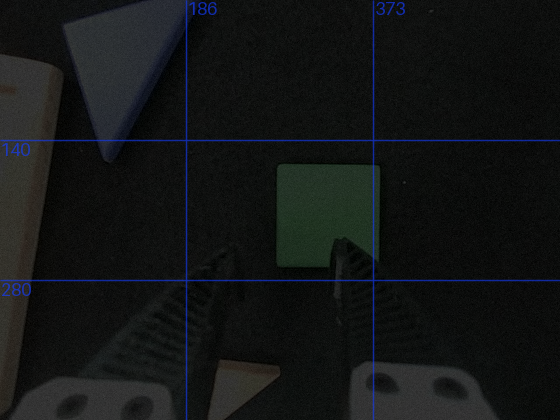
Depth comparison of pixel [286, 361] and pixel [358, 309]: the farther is pixel [286, 361].
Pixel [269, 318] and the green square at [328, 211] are 44 mm apart.
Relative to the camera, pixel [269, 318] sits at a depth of 144 mm.
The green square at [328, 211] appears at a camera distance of 136 mm.
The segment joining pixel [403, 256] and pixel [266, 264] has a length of 50 mm.
